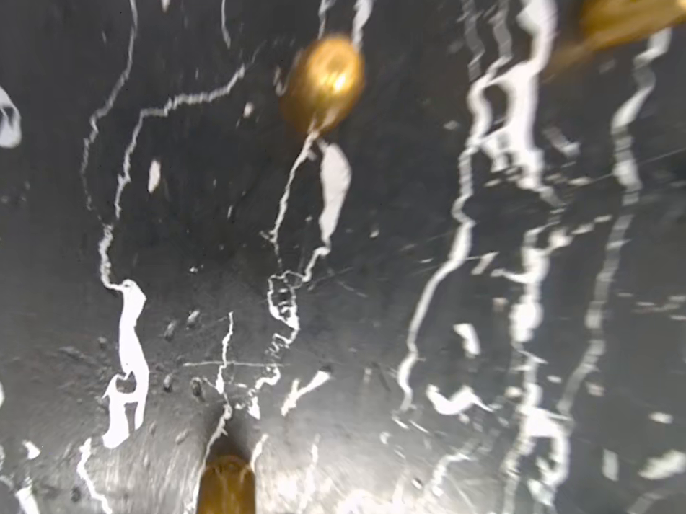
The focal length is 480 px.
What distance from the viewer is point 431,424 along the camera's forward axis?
0.166 meters

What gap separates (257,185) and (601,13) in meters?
0.107

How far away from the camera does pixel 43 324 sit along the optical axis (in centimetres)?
13.6

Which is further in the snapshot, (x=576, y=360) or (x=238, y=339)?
(x=576, y=360)

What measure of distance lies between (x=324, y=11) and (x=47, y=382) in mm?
135

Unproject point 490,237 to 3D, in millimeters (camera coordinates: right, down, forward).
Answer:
(45, -5, 162)

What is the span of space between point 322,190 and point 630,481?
0.145 meters

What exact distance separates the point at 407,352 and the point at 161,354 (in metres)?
0.080

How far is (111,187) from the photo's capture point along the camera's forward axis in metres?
0.137

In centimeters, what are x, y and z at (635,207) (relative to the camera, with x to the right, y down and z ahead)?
(9.0, -1.4, 17.1)

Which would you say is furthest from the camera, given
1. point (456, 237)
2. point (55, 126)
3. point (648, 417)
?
point (648, 417)

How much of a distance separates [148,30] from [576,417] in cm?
17.9

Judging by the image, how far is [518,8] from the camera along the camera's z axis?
6.14 inches

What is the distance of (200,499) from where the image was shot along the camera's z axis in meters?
0.138

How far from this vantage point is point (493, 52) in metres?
0.156

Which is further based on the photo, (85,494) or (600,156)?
(600,156)

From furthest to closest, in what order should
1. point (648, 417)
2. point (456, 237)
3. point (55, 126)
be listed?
1. point (648, 417)
2. point (456, 237)
3. point (55, 126)

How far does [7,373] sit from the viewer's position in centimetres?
13.6

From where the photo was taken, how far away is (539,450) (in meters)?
0.175

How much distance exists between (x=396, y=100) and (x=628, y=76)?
72mm

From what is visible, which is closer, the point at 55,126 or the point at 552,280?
the point at 55,126

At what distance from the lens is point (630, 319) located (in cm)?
17.5

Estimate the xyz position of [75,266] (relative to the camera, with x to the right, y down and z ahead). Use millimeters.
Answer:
(-82, 3, 137)
